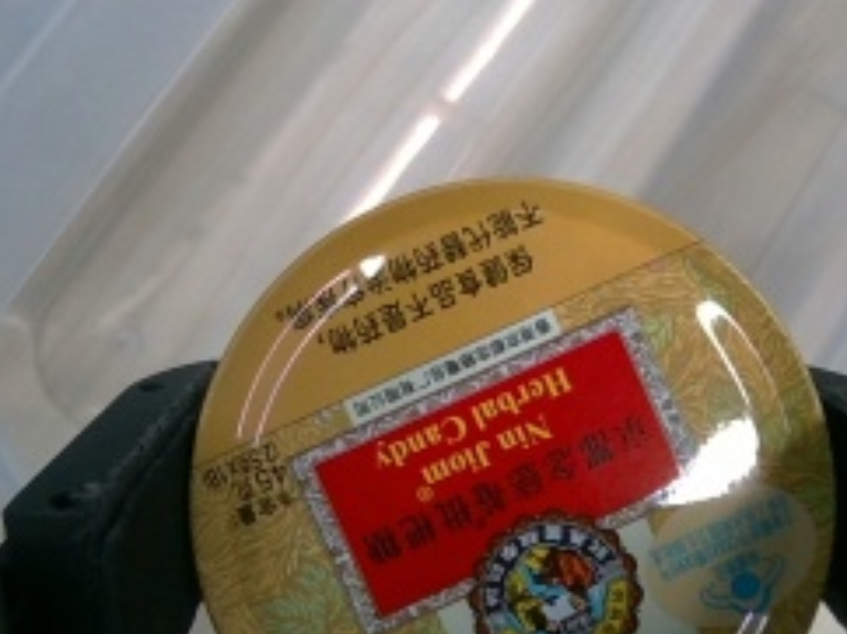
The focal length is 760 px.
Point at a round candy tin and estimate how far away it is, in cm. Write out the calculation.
Pixel: (516, 467)
Opposite edges: (194, 479), (831, 479)
Size in pixels = 831 - 194 = 637 px
True size ~ 6.6 cm
Depth = focal length * true size / size in pixels = 760 * 6.6 / 637 = 7.9 cm
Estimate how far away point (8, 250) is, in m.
0.233
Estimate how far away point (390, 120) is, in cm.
23.9
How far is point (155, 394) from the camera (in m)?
0.088
